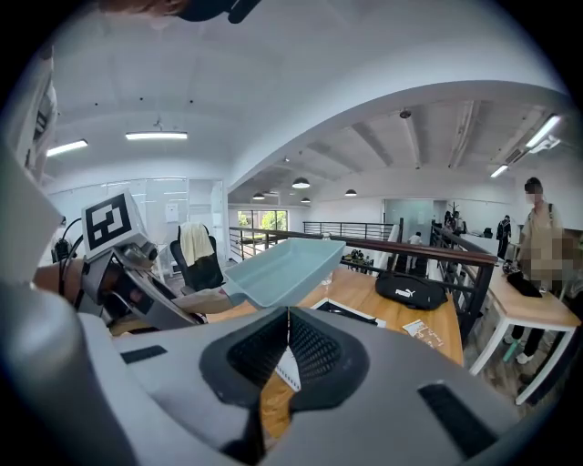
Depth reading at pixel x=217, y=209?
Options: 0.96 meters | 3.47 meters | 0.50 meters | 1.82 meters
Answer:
3.47 meters
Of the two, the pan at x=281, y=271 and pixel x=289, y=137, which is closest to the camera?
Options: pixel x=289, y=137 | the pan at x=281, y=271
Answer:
the pan at x=281, y=271
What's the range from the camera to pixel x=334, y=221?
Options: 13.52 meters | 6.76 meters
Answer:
6.76 meters
